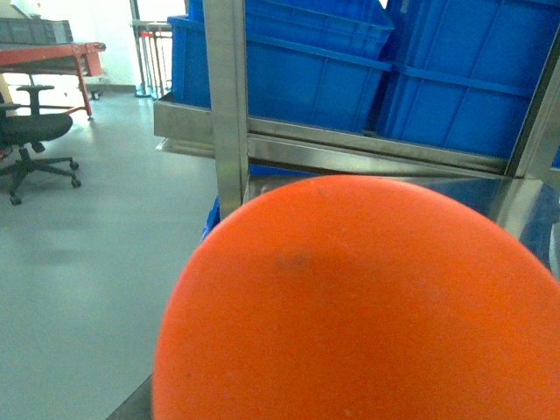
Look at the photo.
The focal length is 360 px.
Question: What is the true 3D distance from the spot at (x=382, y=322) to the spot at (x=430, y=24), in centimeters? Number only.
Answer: 76.7

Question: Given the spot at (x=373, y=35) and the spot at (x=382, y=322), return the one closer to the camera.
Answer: spot at (x=382, y=322)

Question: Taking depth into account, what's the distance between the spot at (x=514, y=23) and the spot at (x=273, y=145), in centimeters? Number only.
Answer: 51.8

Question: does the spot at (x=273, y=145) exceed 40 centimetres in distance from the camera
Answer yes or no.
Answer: Yes

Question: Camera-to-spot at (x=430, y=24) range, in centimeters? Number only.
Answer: 67.1

